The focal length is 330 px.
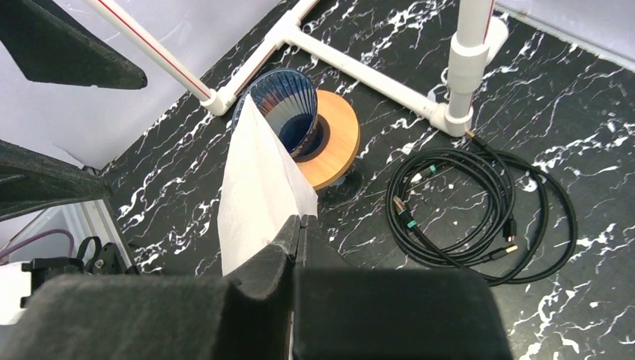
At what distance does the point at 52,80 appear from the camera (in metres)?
0.214

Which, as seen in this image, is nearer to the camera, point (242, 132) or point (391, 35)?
point (242, 132)

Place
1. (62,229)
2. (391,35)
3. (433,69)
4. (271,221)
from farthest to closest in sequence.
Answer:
(62,229) → (391,35) → (433,69) → (271,221)

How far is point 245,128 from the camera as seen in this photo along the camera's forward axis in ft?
0.492

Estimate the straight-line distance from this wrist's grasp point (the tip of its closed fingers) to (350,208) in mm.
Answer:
316

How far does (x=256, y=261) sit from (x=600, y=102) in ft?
1.627

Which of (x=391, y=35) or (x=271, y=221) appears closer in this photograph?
(x=271, y=221)

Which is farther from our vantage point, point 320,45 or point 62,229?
point 62,229

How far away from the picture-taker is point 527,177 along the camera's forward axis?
398 millimetres

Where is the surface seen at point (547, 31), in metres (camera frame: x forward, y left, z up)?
(0.452, -0.323, 0.213)

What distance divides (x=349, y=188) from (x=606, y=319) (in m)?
0.316

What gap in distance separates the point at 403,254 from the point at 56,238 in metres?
0.679

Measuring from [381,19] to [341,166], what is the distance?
0.362m

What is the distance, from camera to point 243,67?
1.927 ft

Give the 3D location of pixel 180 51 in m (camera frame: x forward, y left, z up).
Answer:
(0.642, 0.273, 0.262)

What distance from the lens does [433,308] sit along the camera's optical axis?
3.2 cm

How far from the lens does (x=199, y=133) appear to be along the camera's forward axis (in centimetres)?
60.8

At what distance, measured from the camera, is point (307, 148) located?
0.332m

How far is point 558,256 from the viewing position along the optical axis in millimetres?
359

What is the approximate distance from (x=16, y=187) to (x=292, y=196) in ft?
0.429

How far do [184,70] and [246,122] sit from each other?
410 mm

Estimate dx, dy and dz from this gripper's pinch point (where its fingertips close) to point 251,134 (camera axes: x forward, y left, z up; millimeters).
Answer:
(-1, 23, 40)

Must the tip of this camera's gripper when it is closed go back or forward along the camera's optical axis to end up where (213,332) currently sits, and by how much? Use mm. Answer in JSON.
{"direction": "back", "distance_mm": 116}

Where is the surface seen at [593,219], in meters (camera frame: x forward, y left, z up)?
(0.361, -0.310, -0.040)

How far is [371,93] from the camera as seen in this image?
513mm

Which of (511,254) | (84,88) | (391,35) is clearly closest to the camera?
(511,254)

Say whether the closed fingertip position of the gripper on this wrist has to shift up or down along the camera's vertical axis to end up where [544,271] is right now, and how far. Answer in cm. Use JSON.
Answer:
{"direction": "down", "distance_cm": 8.0}
